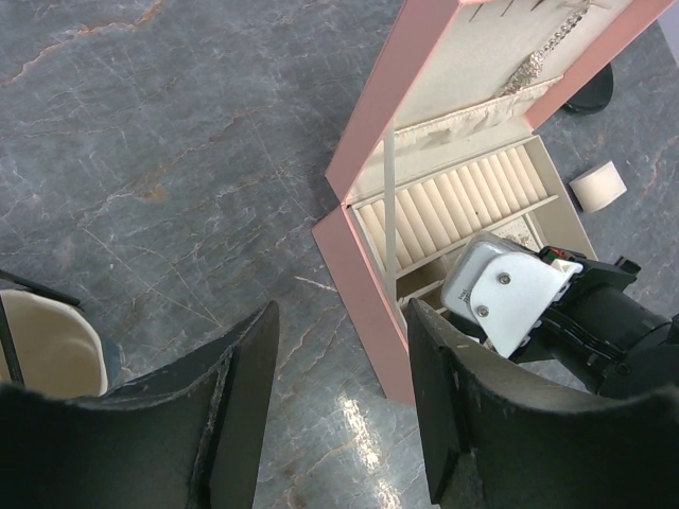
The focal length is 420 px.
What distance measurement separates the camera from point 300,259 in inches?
14.84

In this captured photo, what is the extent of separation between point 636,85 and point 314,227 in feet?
1.94

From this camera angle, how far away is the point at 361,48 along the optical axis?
1.471 feet

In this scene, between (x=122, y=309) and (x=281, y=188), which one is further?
(x=281, y=188)

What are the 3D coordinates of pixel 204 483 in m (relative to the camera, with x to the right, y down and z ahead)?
(-0.025, 0.040, 0.072)

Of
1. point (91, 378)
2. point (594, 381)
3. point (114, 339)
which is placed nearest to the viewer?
point (594, 381)

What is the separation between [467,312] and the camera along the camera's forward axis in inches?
8.26

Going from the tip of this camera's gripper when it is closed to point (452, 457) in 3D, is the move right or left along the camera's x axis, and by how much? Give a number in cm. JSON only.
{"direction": "right", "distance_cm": 2.4}

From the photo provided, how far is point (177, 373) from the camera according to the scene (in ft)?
0.27

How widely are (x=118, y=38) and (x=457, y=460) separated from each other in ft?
1.36

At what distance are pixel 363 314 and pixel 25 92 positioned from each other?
318mm

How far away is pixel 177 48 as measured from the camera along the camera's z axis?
0.37 metres

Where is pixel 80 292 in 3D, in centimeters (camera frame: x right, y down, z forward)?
(-19.8, 2.7, 30.7)

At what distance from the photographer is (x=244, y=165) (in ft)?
1.23

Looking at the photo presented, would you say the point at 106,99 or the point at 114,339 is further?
the point at 106,99

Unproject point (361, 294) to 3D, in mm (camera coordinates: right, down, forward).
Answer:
(13, 31, 343)

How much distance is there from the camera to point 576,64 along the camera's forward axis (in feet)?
1.14

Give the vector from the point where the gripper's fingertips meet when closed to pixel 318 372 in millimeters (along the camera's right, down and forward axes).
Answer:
(-22, 83, 214)

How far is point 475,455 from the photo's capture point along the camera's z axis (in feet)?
0.23

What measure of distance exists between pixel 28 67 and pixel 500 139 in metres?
0.40

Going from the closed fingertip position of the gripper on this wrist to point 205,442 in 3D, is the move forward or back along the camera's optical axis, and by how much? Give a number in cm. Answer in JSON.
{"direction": "back", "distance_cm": 7.7}

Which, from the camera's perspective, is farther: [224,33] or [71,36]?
[224,33]

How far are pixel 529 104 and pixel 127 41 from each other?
1.196 ft

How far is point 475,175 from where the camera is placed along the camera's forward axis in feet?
1.26

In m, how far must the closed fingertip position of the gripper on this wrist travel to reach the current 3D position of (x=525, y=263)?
0.10

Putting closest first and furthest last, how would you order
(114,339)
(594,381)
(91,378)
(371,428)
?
(594,381)
(91,378)
(114,339)
(371,428)

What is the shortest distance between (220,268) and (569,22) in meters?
0.31
